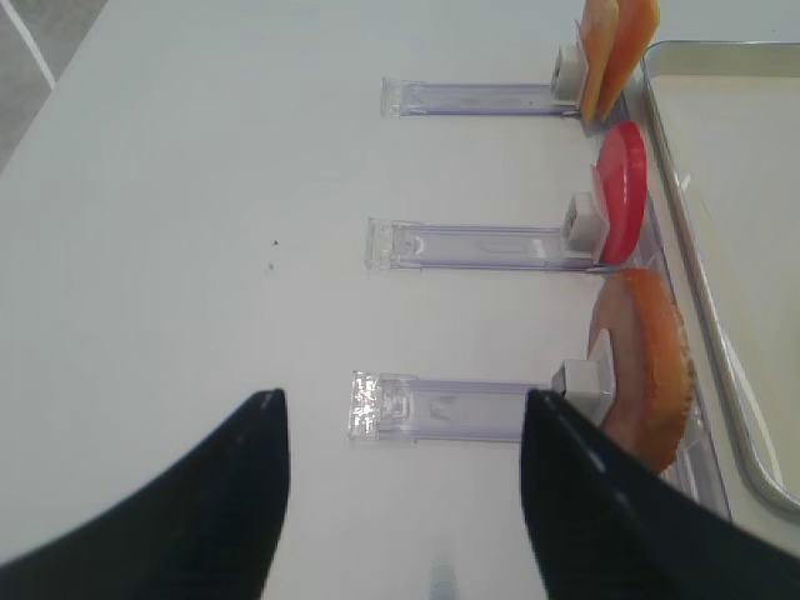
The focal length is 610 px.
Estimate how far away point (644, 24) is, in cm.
40.3
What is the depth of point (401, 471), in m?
0.319
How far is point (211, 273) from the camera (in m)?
0.397
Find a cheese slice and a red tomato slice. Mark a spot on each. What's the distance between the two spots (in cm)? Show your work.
Cheese slice: pixel (638, 31), depth ≈ 40.7 cm
Red tomato slice: pixel (623, 156), depth ≈ 33.6 cm
Gap across the image ≈ 10.2 cm
Depth gap = 40.7 - 33.6 = 7.1 cm
Total distance = sqrt(gap across the image^2 + depth gap^2) = sqrt(10.2^2 + 7.1^2) = 12.4 cm
